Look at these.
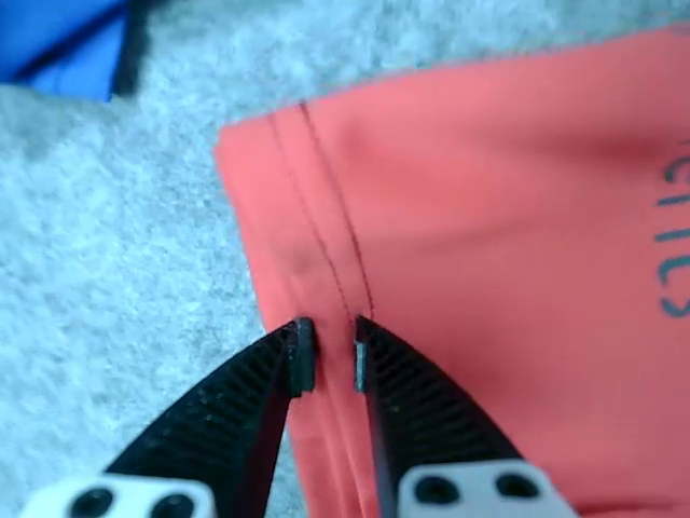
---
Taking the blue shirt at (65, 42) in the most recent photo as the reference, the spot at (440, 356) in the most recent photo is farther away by 2.2cm.
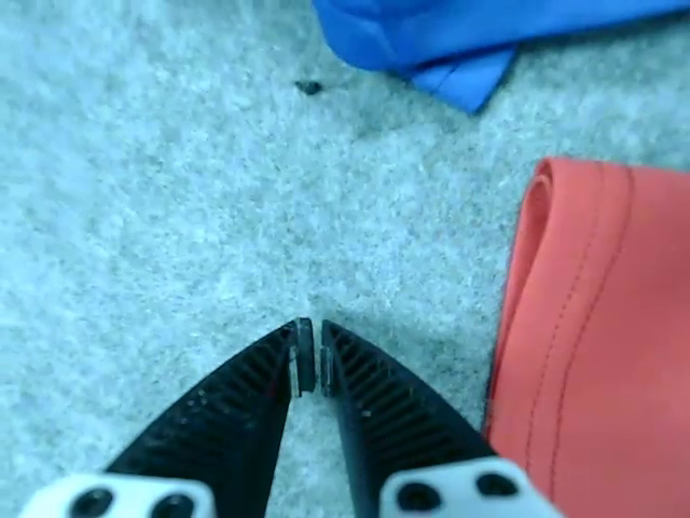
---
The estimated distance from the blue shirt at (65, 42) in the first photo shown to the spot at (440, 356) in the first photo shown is 12.1cm.
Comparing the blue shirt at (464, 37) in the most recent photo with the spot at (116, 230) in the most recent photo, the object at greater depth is the spot at (116, 230) in the most recent photo.
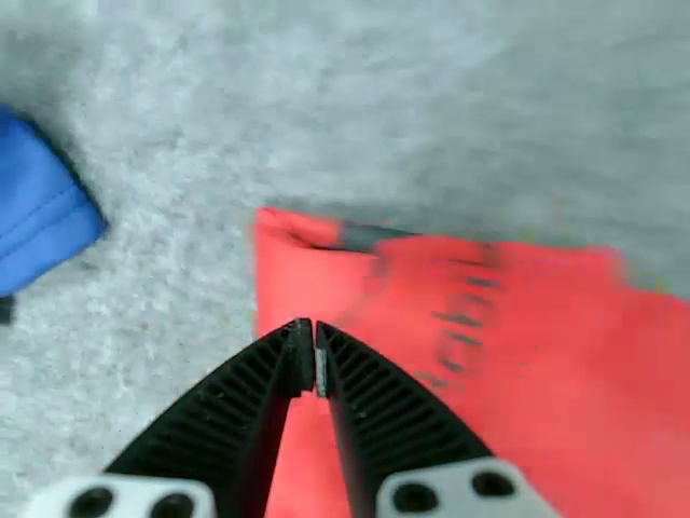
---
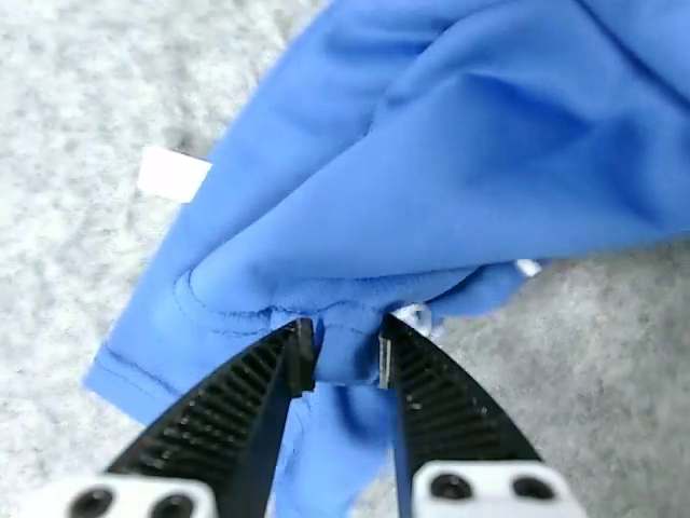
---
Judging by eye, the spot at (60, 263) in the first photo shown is 13.2cm from the camera.
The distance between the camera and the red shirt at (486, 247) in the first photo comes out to 12.7cm.
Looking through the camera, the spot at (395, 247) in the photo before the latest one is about 17.1cm away.
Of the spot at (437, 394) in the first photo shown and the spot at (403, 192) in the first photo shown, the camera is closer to the spot at (437, 394) in the first photo shown.
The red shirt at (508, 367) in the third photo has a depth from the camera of 18.5cm.
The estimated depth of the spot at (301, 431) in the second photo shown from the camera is 12.8cm.
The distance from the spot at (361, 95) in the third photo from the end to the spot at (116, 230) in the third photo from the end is 7.2cm.
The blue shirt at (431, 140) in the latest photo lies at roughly 13.1cm from the camera.
